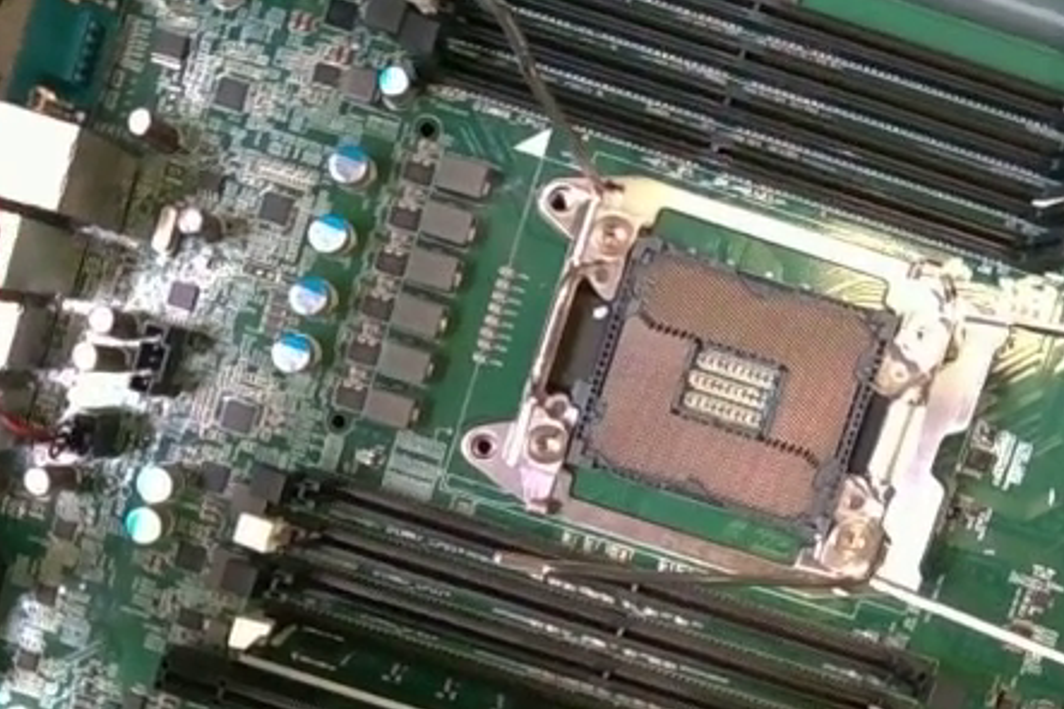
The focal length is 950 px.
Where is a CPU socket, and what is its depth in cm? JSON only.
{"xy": [721, 383], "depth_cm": 20.7}
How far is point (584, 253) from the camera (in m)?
0.202
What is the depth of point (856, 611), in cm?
21.0
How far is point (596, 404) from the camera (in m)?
0.205
